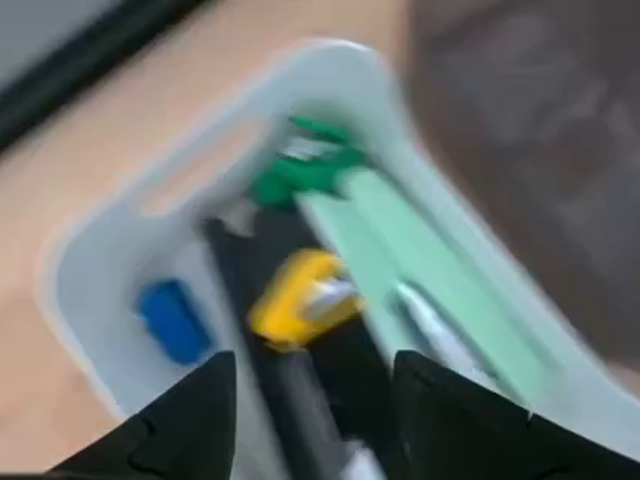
Input: Find the distance between the dark stapler seen at [300, 382] and the camera. Report lengths in mm.
Output: 195 millimeters
